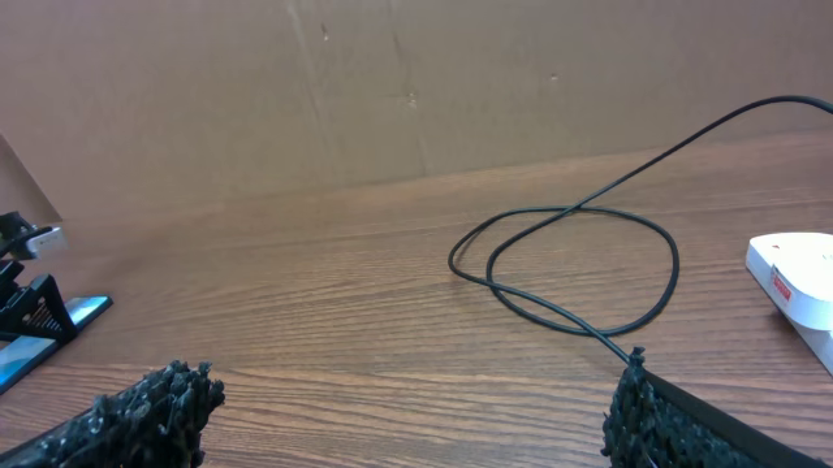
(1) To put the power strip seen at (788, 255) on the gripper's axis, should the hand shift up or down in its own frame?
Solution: Down.
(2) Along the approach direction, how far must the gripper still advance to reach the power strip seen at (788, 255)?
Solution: 203mm.
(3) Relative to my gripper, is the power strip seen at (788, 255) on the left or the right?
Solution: Right.
